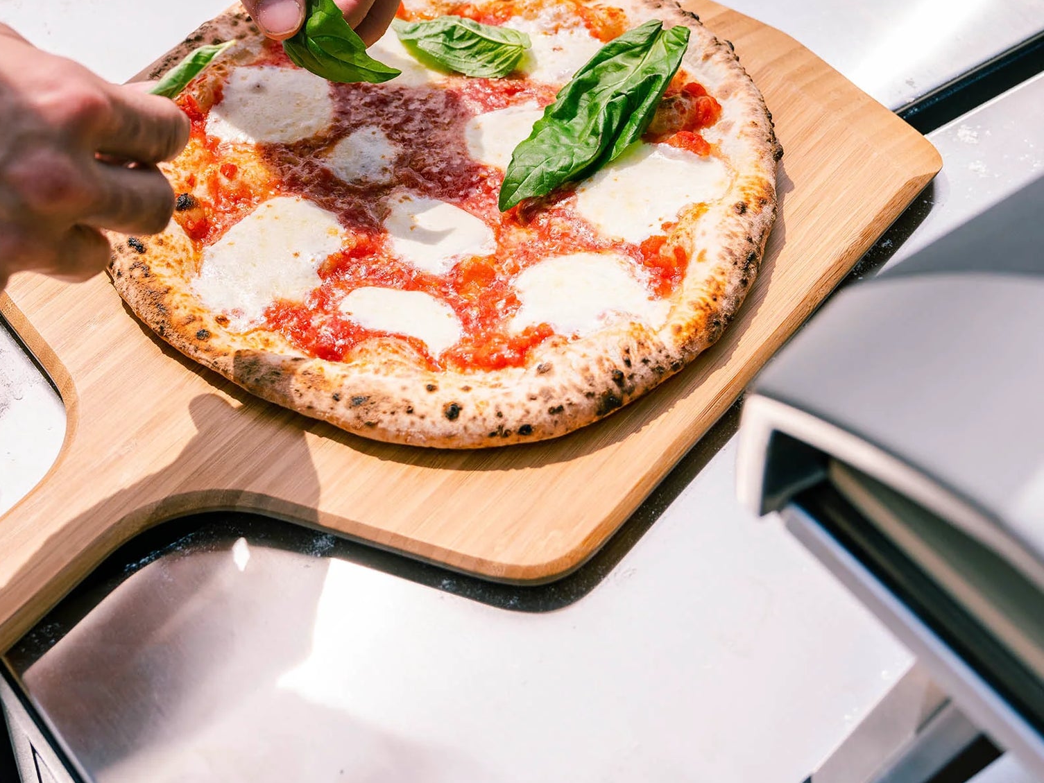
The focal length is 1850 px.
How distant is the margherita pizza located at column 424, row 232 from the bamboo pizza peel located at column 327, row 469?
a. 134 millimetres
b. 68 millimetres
a
